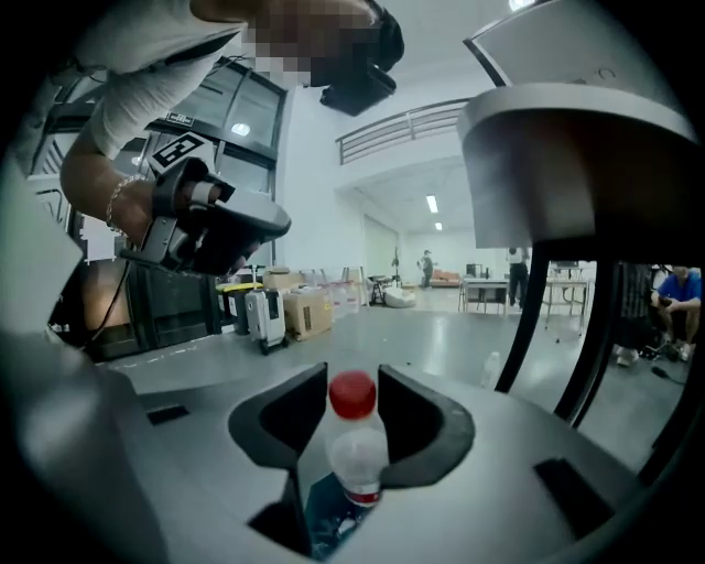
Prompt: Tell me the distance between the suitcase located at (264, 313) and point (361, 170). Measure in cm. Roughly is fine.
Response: 323 centimeters.

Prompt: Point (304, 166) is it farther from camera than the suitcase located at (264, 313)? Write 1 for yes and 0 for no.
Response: 1

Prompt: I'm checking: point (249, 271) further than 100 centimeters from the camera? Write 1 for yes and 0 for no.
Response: 1

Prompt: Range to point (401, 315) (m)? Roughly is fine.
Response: 2.71 meters.

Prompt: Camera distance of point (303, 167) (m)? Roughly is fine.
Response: 2.74 meters.

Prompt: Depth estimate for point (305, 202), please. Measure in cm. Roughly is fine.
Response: 287 centimeters.

